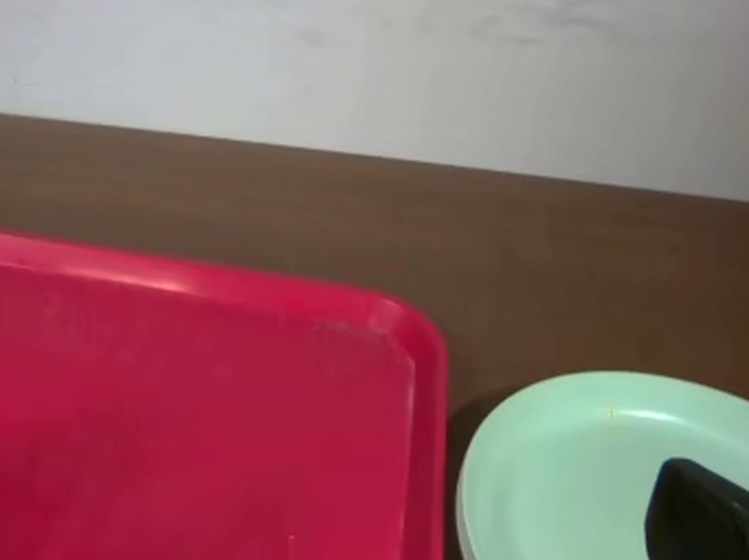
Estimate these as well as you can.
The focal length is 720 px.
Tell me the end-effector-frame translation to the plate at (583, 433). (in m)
In the end effector's own frame, reaching the plate at (583, 433) takes a move of 0.130 meters right, 0.155 meters down and 0.194 meters forward.
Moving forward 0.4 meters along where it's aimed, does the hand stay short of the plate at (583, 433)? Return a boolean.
False
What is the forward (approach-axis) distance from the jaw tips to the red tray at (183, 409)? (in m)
0.205 meters or so.
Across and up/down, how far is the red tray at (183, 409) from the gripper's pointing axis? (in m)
Move the gripper 0.060 meters left and 0.150 meters down.
